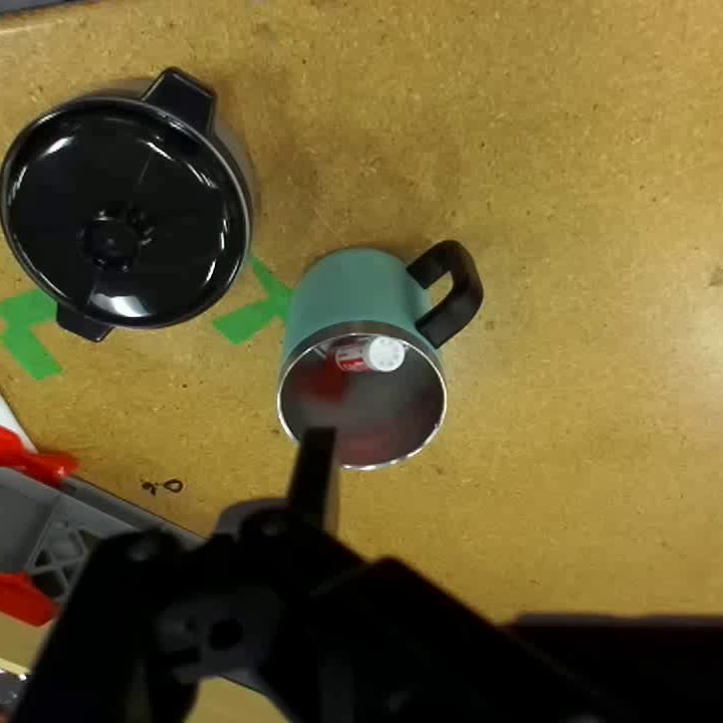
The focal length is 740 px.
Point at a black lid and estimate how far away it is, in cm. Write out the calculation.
Pixel: (122, 187)
Edge pixels: (79, 312), (167, 111)
Size in pixels = sqrt((167 - 79)**2 + (312 - 111)**2) = 219 px
True size ~ 11.6 cm
Depth = focal length * true size / size in pixels = 740 * 11.6 / 219 = 39.2 cm
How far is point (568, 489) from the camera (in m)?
0.579
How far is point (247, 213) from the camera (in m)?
0.385
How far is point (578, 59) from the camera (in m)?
0.412
